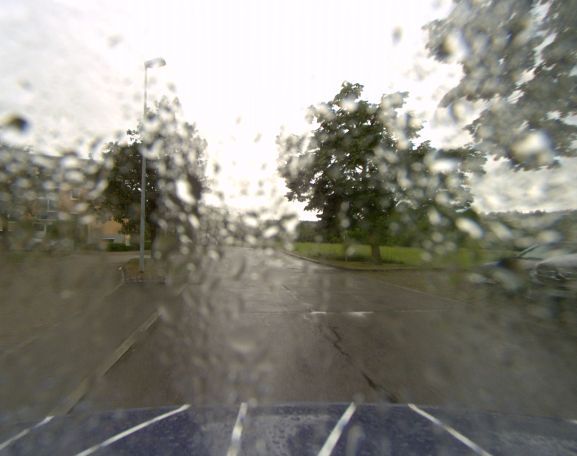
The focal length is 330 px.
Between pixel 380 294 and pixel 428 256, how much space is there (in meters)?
31.5

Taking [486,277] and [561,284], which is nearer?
[561,284]

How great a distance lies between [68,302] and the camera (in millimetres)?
7413

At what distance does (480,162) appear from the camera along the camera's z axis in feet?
50.0

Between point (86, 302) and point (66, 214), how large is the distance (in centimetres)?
3215

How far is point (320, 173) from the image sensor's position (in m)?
16.7

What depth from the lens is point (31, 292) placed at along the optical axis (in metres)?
8.37

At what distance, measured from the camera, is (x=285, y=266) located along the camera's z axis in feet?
56.8

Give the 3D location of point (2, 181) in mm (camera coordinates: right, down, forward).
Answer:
(-16074, -2608, 16317)

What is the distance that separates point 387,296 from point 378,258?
8771 mm

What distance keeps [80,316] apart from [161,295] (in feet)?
9.15

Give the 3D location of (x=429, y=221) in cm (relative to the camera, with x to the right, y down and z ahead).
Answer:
(735, -34, 1871)

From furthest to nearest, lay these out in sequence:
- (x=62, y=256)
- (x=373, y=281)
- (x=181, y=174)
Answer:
(x=62, y=256) > (x=181, y=174) > (x=373, y=281)

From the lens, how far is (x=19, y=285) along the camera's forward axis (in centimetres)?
920

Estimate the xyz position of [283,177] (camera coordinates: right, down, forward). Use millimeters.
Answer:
(-384, -2593, 17091)

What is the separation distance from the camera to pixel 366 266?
16.7 m

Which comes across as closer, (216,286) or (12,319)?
(12,319)

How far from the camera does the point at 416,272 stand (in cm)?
1503

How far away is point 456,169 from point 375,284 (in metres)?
7.62

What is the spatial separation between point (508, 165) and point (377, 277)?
298 inches

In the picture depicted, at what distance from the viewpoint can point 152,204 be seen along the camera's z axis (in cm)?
1393

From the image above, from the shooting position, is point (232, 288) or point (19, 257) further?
point (19, 257)

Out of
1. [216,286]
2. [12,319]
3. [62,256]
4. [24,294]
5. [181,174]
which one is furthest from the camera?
[62,256]
